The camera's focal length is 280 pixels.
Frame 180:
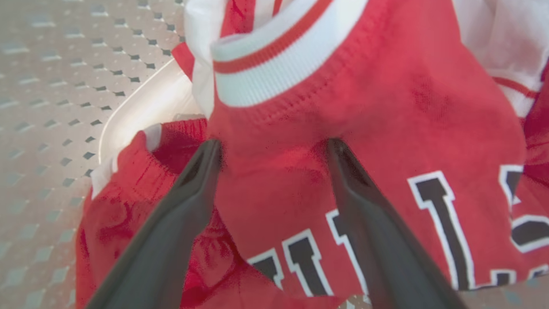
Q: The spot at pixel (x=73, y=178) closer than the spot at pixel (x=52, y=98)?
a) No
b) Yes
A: a
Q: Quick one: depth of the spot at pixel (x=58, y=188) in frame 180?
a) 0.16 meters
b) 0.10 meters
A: a
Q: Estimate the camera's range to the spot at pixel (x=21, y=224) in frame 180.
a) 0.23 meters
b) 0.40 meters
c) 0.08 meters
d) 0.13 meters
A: d
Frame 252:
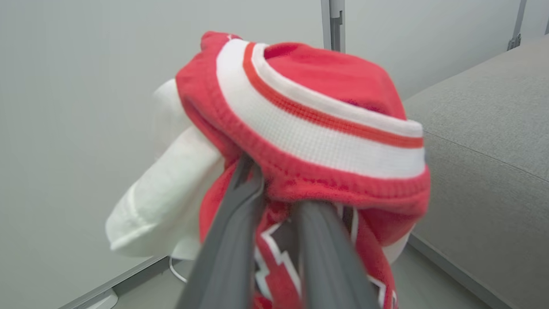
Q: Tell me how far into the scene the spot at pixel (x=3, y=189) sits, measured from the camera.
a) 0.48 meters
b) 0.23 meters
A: a
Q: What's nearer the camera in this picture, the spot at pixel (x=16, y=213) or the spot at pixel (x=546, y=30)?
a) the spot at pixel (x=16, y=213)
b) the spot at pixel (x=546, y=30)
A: a
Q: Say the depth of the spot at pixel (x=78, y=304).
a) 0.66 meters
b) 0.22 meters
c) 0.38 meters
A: a
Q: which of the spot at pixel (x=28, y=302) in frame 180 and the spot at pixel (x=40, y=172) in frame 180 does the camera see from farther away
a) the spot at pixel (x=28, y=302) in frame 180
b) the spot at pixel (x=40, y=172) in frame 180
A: b
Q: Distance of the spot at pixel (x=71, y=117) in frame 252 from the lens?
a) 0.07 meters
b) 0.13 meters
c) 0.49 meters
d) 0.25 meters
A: c
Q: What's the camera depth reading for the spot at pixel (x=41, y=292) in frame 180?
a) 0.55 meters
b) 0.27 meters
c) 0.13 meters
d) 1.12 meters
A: c
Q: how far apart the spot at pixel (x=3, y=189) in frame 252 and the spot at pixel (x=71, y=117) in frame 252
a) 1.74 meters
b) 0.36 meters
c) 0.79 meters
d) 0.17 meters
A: d
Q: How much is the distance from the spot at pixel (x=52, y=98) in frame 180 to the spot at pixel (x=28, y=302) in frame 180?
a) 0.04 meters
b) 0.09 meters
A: b
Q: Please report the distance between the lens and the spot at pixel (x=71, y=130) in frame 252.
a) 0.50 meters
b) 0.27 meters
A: a
